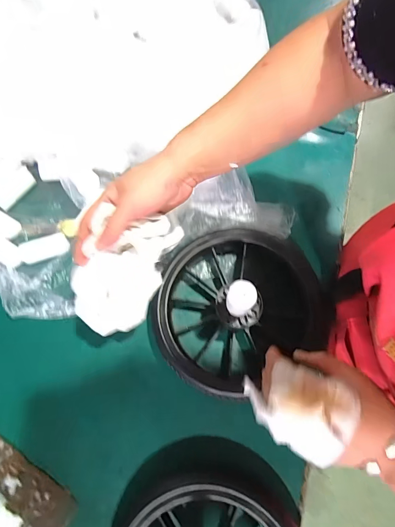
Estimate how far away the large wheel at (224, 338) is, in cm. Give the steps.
Edge pixels: (148, 312), (326, 312)
True span ≈ 24.8 cm
Span in the image = 326 − 148 = 178 px
Focal length ≈ 330 px
Depth = focal length × true span ÷ span in the image = 330 × 24.8 ÷ 178 = 46.0 cm
